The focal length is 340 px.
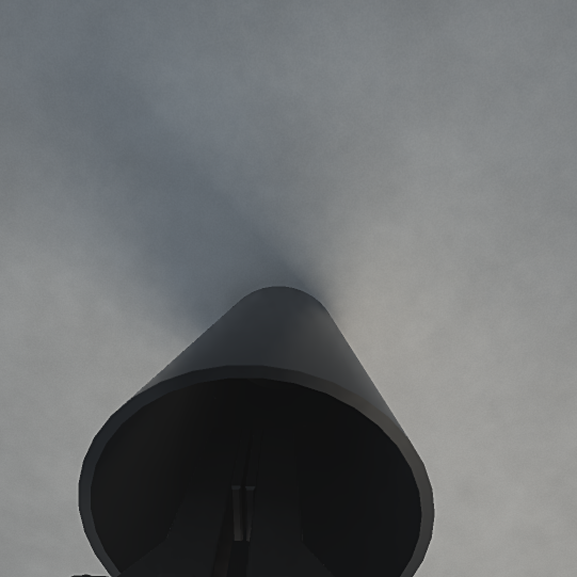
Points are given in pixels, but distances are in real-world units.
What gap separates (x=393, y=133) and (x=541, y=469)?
0.207 m

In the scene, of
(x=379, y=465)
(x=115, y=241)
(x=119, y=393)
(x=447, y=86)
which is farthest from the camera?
(x=119, y=393)

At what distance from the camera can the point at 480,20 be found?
13.8 centimetres

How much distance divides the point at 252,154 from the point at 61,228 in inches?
3.98

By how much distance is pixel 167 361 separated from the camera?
0.616 feet

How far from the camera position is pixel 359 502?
0.367 ft

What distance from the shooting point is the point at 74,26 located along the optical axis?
0.472 ft

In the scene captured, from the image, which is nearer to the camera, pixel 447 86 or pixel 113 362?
pixel 447 86

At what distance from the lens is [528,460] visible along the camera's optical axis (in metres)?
0.198

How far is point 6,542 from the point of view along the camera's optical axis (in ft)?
0.758

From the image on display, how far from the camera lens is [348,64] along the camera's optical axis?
0.474 feet

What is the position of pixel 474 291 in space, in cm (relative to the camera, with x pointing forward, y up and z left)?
(17.1, -0.2, -9.3)

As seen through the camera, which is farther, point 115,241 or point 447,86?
point 115,241

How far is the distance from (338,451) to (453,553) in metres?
0.162

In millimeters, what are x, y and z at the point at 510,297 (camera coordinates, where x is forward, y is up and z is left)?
(171, -4, -111)

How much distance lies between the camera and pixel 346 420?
140 mm

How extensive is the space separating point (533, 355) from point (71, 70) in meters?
0.260
